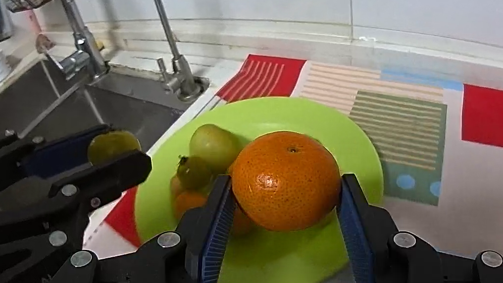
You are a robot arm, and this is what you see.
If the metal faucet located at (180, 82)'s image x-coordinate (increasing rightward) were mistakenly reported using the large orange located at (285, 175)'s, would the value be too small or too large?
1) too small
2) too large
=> 2
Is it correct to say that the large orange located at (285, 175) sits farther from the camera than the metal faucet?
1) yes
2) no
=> 2
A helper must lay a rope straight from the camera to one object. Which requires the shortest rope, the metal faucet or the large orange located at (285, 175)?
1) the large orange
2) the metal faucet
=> 1
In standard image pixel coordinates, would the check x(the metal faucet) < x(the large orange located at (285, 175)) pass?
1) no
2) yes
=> 2
